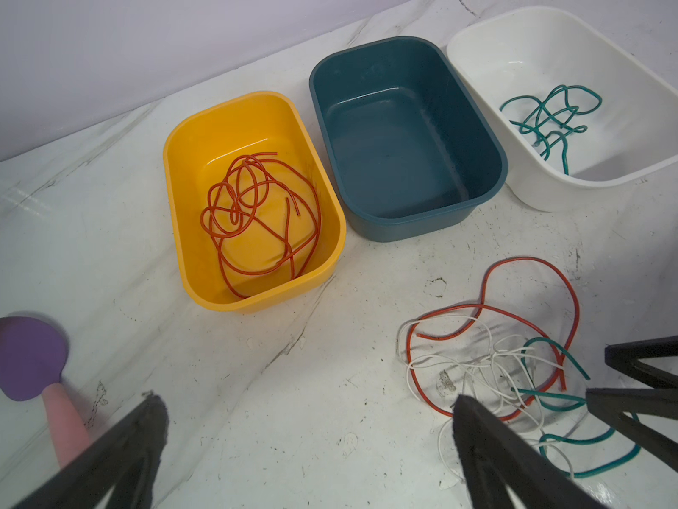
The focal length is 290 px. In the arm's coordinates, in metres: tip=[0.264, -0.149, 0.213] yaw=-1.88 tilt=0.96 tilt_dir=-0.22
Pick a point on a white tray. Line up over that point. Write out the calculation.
White tray: at (639, 145)
Spot straight below the gripper: (337, 413)
Gap right in the image ≈ 0.345 m
Gap up in the image ≈ 0.239 m
Image right, in the arm's axes = (cos(yaw), sin(yaw)) = (cos(-1.88), sin(-1.88)) = (-0.304, -0.953)
Image up, in the arm's axes = (-sin(yaw), cos(yaw)) = (0.953, -0.304)
Move = gap right * image right + gap up * image up = 0.345 * (-0.304, -0.953) + 0.239 * (0.953, -0.304) = (0.123, -0.401) m
New position = tip + move = (0.264, -0.149) + (0.123, -0.401) = (0.387, -0.550) m
Length of the move = sqrt(0.123^2 + (-0.401)^2) = 0.419 m
Lined up already (within 0.02 m)? 0.419 >= 0.02, so no
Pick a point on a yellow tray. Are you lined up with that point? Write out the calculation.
Yellow tray: at (185, 198)
Spot straight below the gripper: (337, 413)
Gap right in the image ≈ -0.166 m
Gap up in the image ≈ 0.211 m
Image right, in the arm's axes = (cos(yaw), sin(yaw)) = (cos(-1.88), sin(-1.88)) = (-0.304, -0.953)
Image up, in the arm's axes = (-sin(yaw), cos(yaw)) = (0.953, -0.304)
Move = gap right * image right + gap up * image up = -0.166 * (-0.304, -0.953) + 0.211 * (0.953, -0.304) = (0.252, 0.094) m
New position = tip + move = (0.264, -0.149) + (0.252, 0.094) = (0.516, -0.055) m
Length of the move = sqrt(0.252^2 + 0.094^2) = 0.269 m
Lined up (within 0.02 m)? 0.269 >= 0.02, so no
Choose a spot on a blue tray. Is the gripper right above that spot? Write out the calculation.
Blue tray: at (397, 132)
Spot straight below the gripper: (337, 413)
Gap right in the image ≈ 0.096 m
Gap up in the image ≈ 0.310 m
Image right, in the arm's axes = (cos(yaw), sin(yaw)) = (cos(-1.88), sin(-1.88)) = (-0.304, -0.953)
Image up, in the arm's axes = (-sin(yaw), cos(yaw)) = (0.953, -0.304)
Move = gap right * image right + gap up * image up = 0.096 * (-0.304, -0.953) + 0.310 * (0.953, -0.304) = (0.266, -0.186) m
New position = tip + move = (0.264, -0.149) + (0.266, -0.186) = (0.530, -0.335) m
Length of the move = sqrt(0.266^2 + (-0.186)^2) = 0.325 m
Lined up (within 0.02 m)? 0.325 >= 0.02, so no
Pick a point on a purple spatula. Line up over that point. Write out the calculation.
Purple spatula: at (27, 357)
Spot straight below the gripper: (337, 413)
Gap right in the image ≈ -0.340 m
Gap up in the image ≈ 0.054 m
Image right, in the arm's axes = (cos(yaw), sin(yaw)) = (cos(-1.88), sin(-1.88)) = (-0.304, -0.953)
Image up, in the arm's axes = (-sin(yaw), cos(yaw)) = (0.953, -0.304)
Move = gap right * image right + gap up * image up = -0.340 * (-0.304, -0.953) + 0.054 * (0.953, -0.304) = (0.155, 0.308) m
New position = tip + move = (0.264, -0.149) + (0.155, 0.308) = (0.419, 0.159) m
Length of the move = sqrt(0.155^2 + 0.308^2) = 0.345 m
Lined up already (within 0.02 m)? 0.345 >= 0.02, so no
